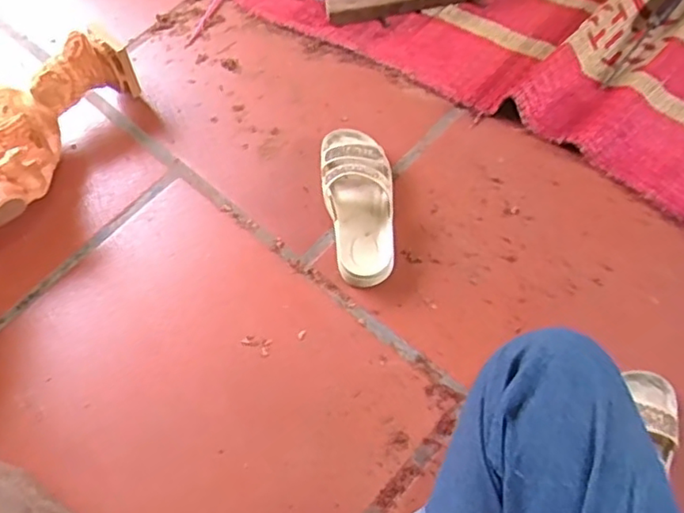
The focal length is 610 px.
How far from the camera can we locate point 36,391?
0.739 m

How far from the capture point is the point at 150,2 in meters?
1.040

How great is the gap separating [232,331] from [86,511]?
0.255m

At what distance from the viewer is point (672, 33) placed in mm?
851

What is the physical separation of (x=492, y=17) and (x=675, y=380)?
1.908 feet

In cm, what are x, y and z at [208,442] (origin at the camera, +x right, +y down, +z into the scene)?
(-15.2, 21.2, 68.6)

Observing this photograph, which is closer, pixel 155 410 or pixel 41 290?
pixel 155 410

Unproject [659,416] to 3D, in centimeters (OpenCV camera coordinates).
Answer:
(31.0, 15.7, 61.0)

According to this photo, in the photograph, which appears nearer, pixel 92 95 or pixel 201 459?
pixel 201 459

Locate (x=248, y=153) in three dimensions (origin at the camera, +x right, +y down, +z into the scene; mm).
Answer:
(-136, -148, 875)

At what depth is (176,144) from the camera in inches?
35.11

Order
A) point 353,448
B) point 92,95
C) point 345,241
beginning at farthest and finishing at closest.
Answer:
point 92,95 > point 345,241 > point 353,448

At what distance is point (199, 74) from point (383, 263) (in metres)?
0.456

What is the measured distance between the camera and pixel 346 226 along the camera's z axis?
2.520 ft

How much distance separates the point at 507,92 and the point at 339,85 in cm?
24.0

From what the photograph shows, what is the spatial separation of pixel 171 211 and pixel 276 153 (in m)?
0.171

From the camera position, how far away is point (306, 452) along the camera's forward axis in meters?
0.679

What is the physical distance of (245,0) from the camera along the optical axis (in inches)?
40.00

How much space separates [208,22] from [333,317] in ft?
1.875

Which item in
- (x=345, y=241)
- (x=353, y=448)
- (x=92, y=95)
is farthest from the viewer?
(x=92, y=95)

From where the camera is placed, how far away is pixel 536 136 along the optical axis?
2.734ft

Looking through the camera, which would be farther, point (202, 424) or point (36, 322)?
point (36, 322)

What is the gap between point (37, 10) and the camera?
3.521 feet
